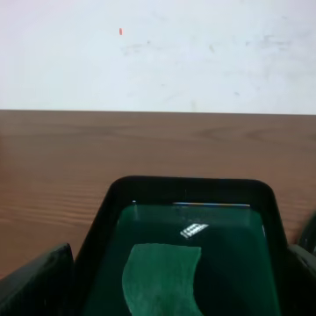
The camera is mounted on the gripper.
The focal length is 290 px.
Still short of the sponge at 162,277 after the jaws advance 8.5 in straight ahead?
No
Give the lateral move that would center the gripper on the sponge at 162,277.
0.012 m left
